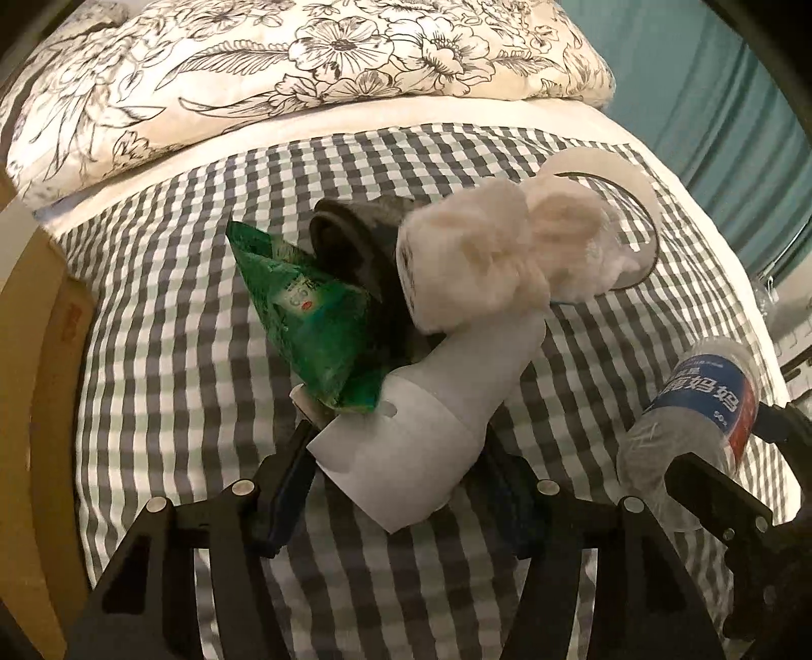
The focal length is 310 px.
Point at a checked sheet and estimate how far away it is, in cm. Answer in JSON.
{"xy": [178, 305], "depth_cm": 14.4}
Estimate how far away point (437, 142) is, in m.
0.20
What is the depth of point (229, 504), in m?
0.07
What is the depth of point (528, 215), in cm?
8.1
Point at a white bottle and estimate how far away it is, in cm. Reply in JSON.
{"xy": [447, 406], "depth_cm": 8.7}
